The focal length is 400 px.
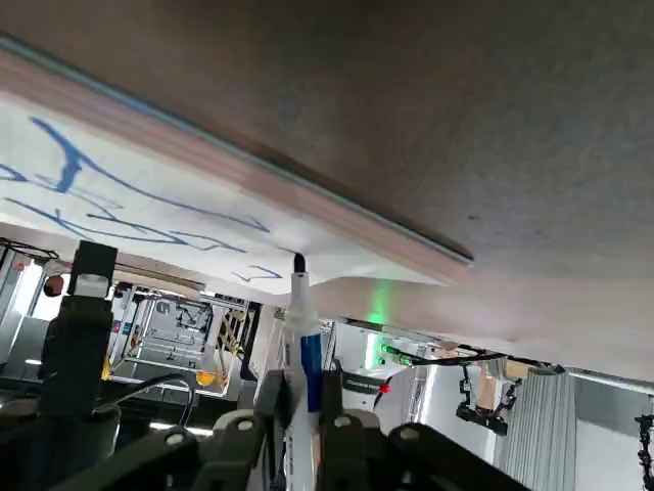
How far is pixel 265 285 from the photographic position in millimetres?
256

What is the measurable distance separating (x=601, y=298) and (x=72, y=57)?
16.4 cm

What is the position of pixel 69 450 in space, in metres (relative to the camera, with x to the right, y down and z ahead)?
(-0.154, 0.121, 0.234)

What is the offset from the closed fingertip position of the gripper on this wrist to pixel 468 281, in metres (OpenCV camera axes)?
(0.066, -0.040, 0.007)

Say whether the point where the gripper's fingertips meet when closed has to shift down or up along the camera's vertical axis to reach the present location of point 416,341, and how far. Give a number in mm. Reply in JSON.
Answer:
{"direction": "down", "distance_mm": 154}

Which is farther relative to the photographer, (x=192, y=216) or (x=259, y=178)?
(x=192, y=216)

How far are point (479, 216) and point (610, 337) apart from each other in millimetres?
194

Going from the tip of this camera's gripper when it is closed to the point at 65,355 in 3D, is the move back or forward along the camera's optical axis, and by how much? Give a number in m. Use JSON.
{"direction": "forward", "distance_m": 0.054}

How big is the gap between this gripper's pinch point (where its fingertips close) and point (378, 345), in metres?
0.709

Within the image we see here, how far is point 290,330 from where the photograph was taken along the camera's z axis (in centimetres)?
14.2

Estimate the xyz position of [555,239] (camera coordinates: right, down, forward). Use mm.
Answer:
(54, -2, 93)

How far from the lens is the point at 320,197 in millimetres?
93

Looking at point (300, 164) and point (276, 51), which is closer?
point (276, 51)

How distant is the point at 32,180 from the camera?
107 millimetres

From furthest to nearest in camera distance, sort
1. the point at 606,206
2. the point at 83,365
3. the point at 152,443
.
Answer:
the point at 83,365 → the point at 152,443 → the point at 606,206

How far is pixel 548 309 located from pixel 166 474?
0.168 metres

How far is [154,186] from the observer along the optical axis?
94mm

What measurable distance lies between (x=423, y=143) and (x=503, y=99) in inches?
0.64

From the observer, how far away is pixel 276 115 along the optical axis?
0.212 feet

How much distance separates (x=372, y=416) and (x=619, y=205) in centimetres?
8.8

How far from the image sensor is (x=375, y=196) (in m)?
0.092

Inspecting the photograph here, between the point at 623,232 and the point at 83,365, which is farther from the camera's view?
the point at 83,365

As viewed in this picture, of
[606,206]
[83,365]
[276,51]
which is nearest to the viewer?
[276,51]

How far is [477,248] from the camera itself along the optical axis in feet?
0.371

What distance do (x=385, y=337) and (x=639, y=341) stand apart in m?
0.643

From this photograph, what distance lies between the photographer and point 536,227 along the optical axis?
88mm

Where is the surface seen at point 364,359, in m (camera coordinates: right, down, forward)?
(0.076, 0.237, 0.834)
